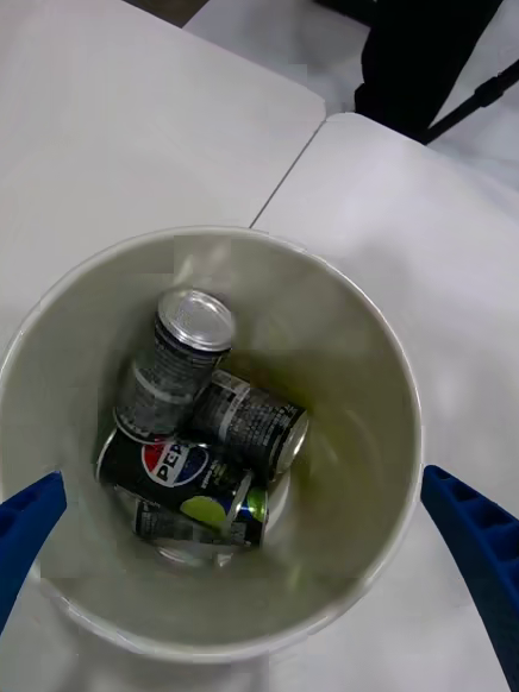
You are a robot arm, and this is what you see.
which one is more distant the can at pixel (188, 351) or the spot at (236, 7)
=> spot at (236, 7)
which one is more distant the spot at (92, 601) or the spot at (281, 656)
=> spot at (281, 656)
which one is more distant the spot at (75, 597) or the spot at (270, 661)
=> spot at (270, 661)
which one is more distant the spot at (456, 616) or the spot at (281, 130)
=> spot at (281, 130)
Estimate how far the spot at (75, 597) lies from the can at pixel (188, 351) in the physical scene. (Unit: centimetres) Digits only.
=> 14.8
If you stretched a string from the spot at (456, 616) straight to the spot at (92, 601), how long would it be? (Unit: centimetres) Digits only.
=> 34.8
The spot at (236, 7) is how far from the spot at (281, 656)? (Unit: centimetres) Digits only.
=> 195.0
